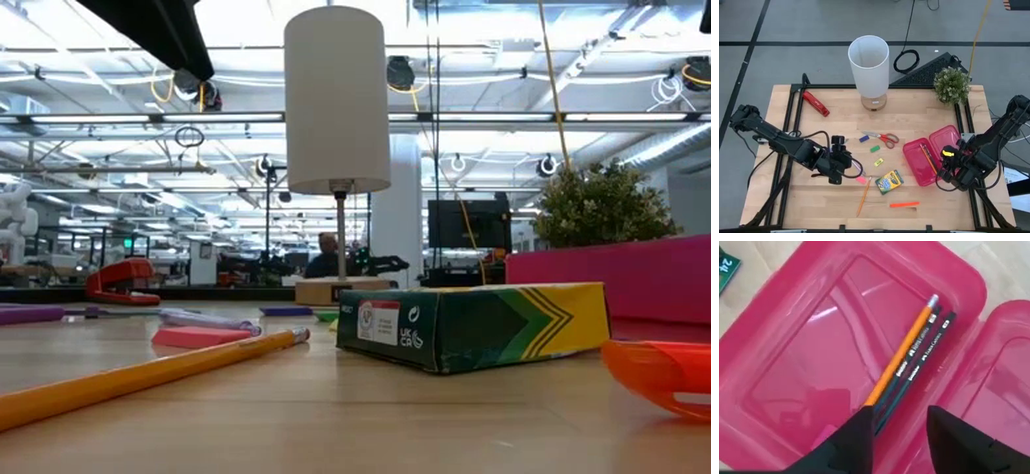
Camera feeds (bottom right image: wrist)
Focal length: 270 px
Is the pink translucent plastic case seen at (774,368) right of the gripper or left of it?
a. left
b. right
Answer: a. left
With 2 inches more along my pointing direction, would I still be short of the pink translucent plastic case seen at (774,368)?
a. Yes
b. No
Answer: a. Yes
